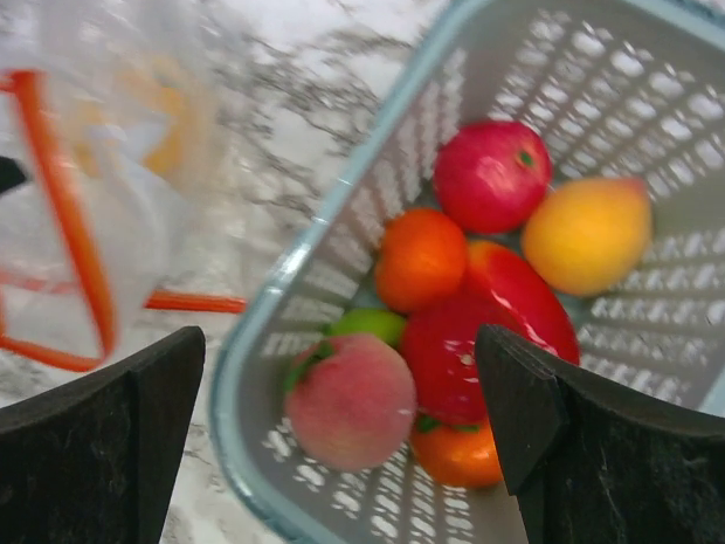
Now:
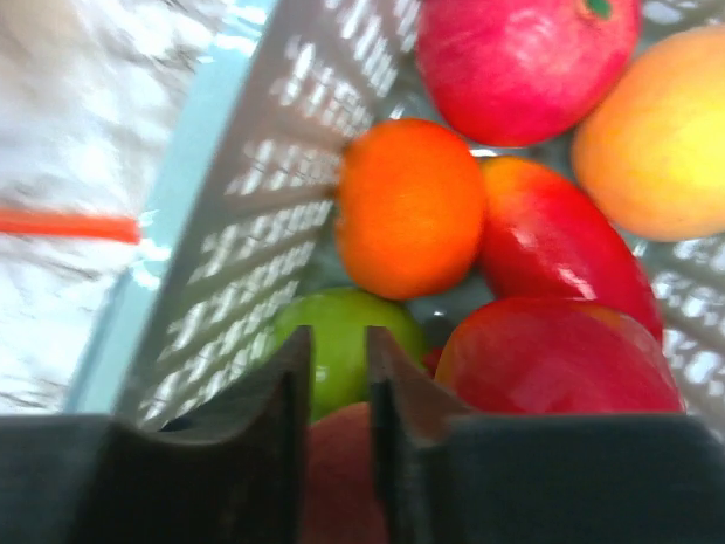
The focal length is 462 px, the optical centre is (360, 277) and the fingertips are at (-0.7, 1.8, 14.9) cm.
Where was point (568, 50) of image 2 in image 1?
[512, 180]
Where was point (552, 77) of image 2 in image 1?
[504, 193]
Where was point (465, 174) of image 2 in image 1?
[457, 241]
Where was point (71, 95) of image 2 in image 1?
[214, 221]
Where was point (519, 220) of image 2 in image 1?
[484, 271]
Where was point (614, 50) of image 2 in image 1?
[536, 183]
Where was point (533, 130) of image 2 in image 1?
[496, 222]
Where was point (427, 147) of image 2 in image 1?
[435, 223]
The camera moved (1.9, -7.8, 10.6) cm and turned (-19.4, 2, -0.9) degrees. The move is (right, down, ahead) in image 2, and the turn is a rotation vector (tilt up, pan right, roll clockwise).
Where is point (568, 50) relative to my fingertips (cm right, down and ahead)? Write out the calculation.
In image 1: (512, 180)
Lens distortion: small
With the camera's turn undone = (512, 180) rotated by (19.4, -2, 0.9) degrees = (517, 2)
Parallax in x = 517 - 568 = -51 px
Pixels from centre = 517 - 360 = 157 px
Depth = (focal length * move right - pixels from centre * move ahead) / parallax = (462 * 1.9 - 157 * 10.6) / (-51) = (877.8 - 1664.2) / (-51) = -786.4 / (-51) = 15.4 cm
Right of the camera = (x - centre x) * depth / focal length = (568 - 360) * 15.4 / 462 = 6.9 cm
Down from the camera = (y - centre y) * depth / focal length = (50 - 277) * 15.4 / 462 = -7.6 cm
From the fingertips = (right, down, depth) - fingertips = (6.9, -7.6, 15.4) - (-0.7, 1.8, 14.9) = (7.6, -9.4, 0.5) cm
Between the fingers? no
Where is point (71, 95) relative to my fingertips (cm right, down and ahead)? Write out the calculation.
In image 1: (214, 221)
Lens distortion: small
With the camera's turn undone = (214, 221) rotated by (19.4, -2, 0.9) degrees = (181, 44)
Parallax in x = 181 - 71 = 110 px
Pixels from centre = 181 - 360 = -179 px
Depth = (focal length * move right - pixels from centre * move ahead) / parallax = (462 * 1.9 - (-179) * 10.6) / 110 = (877.8 - (-1897.4)) / 110 = 2775.2 / 110 = 25.2 cm
Right of the camera ~ -15.9 cm
Down from the camera ~ -10.1 cm
From the fingertips = (right, down, depth) - fingertips = (-15.9, -10.1, 25.2) - (-0.7, 1.8, 14.9) = (-15.2, -11.9, 10.3) cm
Between the fingers? no
